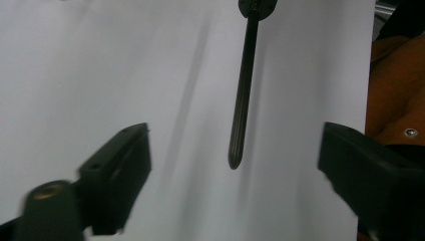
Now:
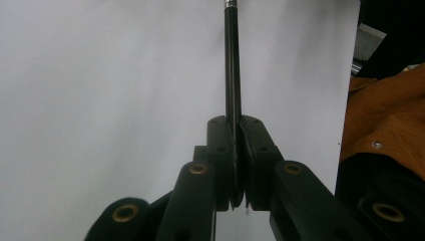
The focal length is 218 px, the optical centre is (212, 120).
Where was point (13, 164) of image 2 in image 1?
hidden
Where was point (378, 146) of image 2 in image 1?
[413, 134]
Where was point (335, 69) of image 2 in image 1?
[349, 46]
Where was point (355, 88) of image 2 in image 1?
[377, 58]
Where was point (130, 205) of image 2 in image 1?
on the gripper
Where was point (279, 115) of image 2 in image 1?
[286, 122]
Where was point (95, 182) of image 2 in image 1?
hidden
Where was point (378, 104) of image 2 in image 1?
[408, 76]
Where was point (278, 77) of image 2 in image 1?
[280, 73]
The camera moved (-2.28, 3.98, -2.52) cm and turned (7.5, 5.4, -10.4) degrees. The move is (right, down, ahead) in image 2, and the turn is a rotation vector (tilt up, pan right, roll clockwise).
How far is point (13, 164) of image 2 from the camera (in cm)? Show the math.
In image 1: hidden, so can't triangulate
Depth by eye ≈ 15.2 cm
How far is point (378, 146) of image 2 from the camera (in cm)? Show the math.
In image 1: (413, 134)
Lens distortion: small
Without the rotation = (413, 134) rotated by (-7.5, -5.4, 10.4) degrees = (375, 193)
Shift in y = 193 - 146 = 47 px
Pixels from centre = 193 - 120 = 73 px
Depth = (focal length · move down - pixels from centre · move ahead) / shift = (218 · 3.98 - 73 · (-2.52)) / 47 = (867.64 - (-183.96)) / 47 = 1051.6 / 47 = 22.4 cm
